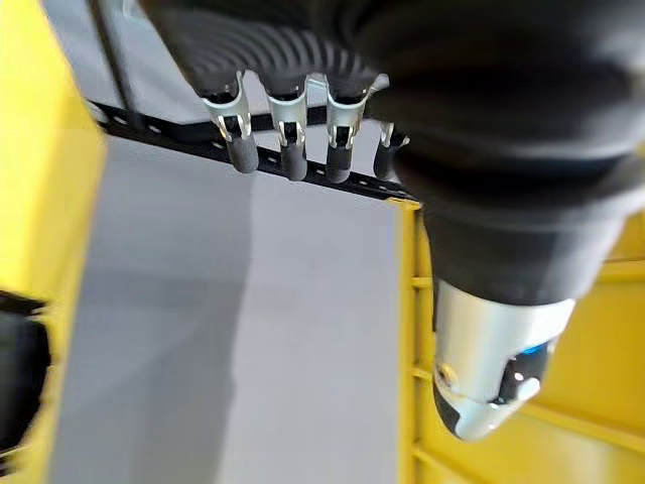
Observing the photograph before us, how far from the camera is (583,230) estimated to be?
1.93 inches

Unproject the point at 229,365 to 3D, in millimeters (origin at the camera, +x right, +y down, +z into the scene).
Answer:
(-242, 271, 720)

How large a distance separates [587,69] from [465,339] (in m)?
0.050

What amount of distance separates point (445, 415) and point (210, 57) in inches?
4.50

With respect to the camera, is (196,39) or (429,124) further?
(196,39)

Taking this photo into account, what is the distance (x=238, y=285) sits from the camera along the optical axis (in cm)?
75.9

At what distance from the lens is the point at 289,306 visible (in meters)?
0.808

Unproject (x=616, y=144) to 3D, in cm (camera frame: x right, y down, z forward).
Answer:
(4.1, -1.5, 4.4)

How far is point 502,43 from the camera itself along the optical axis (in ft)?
0.141

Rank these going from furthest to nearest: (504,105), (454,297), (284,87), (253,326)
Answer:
(253,326)
(284,87)
(454,297)
(504,105)

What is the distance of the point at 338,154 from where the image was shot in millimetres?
174

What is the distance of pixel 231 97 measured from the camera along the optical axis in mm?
134

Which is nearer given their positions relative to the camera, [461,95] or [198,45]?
[461,95]

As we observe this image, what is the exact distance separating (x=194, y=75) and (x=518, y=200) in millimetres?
99

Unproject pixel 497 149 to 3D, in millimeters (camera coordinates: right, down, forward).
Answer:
(26, -16, 47)

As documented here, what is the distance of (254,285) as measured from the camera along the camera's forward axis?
30.60 inches

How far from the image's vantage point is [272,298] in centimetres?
79.1

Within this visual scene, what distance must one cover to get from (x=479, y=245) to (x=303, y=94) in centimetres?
11.6

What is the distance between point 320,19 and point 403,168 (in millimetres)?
33

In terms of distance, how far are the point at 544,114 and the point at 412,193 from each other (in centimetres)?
2.5

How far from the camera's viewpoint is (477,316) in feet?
0.202

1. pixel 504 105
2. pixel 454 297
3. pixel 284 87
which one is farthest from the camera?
pixel 284 87

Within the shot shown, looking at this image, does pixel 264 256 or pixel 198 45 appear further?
pixel 264 256
